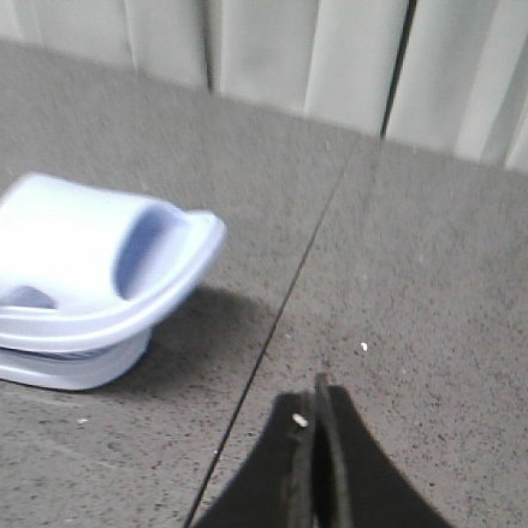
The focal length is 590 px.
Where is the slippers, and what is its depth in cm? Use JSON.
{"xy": [66, 283], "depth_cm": 30.6}
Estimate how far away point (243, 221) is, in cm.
50.2
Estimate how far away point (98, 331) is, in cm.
30.5
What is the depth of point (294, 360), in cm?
39.3
